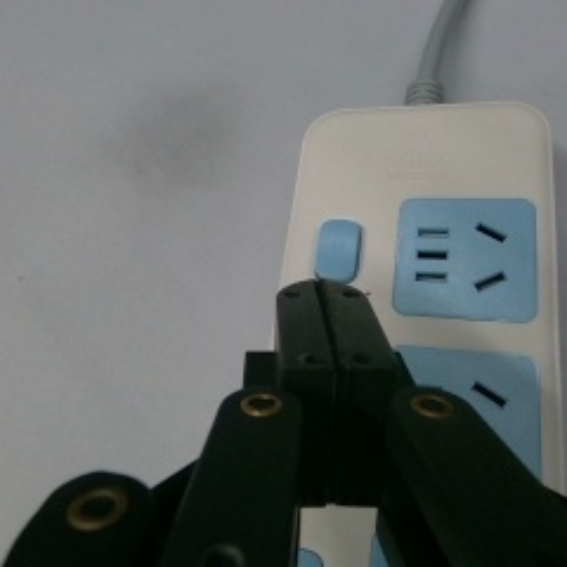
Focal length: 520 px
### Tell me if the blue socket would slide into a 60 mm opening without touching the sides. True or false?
True.

